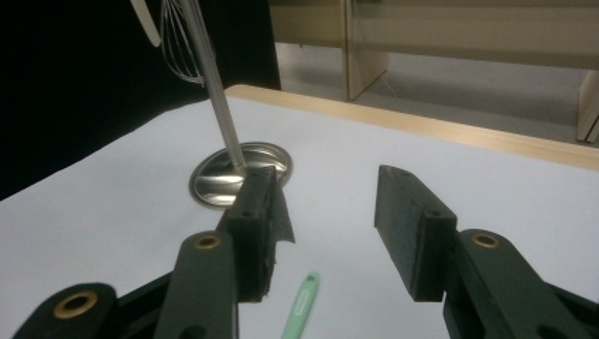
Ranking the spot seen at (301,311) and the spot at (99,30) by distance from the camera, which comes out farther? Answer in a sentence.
Ranking the spot seen at (301,311) and the spot at (99,30) by depth, the farther comes out as the spot at (99,30).
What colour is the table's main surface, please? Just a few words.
White
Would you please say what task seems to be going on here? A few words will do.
Possibly picking up or hanging utensils
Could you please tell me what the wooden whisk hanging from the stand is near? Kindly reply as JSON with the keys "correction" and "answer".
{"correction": "The whisk is made of metal wire, not wood.", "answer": "It is near the metal pole of the stand."}
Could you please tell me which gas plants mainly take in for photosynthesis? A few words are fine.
Carbon dioxide
